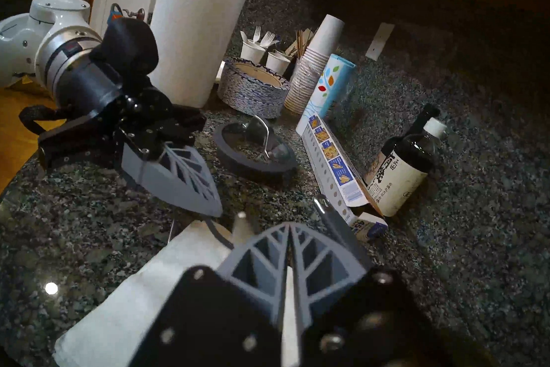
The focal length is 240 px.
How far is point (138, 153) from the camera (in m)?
0.159
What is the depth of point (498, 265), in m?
0.294
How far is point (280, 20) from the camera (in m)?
0.975
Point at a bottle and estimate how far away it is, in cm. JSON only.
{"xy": [409, 160], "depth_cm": 36.8}
